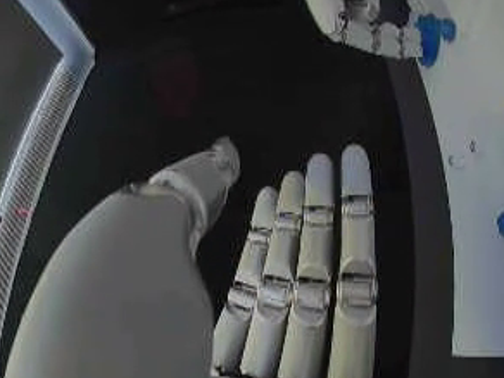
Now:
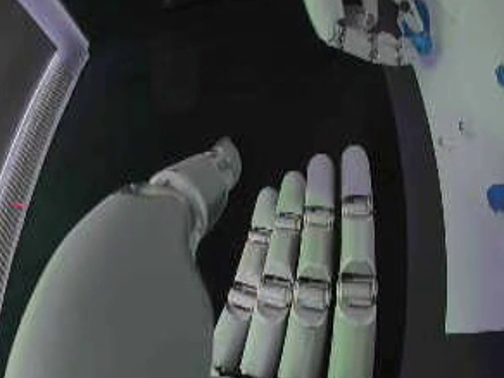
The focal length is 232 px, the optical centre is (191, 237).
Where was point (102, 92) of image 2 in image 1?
[107, 99]
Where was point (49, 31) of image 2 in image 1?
[54, 38]
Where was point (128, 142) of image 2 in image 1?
[133, 150]
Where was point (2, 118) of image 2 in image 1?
[7, 125]
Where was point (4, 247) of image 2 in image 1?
[7, 258]
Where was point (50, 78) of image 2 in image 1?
[55, 85]
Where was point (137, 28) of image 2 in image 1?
[141, 35]
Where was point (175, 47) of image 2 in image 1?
[179, 55]
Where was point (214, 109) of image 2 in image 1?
[219, 118]
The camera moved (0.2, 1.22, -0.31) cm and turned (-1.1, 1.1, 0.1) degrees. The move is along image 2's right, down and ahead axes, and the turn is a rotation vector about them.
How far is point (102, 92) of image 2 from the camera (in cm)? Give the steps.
Match in image 1: (107, 99)
Lens distortion: too large to triangulate
Depth ≈ 120.4 cm
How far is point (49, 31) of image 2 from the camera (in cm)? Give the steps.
Match in image 1: (54, 38)
Lens distortion: too large to triangulate
Depth ≈ 113.1 cm
